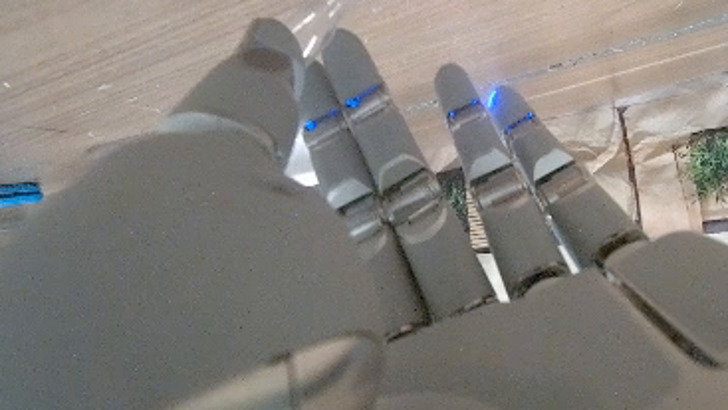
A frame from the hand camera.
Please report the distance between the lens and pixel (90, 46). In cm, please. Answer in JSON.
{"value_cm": 21.9}

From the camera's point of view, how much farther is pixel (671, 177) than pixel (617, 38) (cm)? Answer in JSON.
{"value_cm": 21.0}

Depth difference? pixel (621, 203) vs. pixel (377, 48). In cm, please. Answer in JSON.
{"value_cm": 27.9}

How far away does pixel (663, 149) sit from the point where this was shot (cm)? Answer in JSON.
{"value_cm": 52.7}

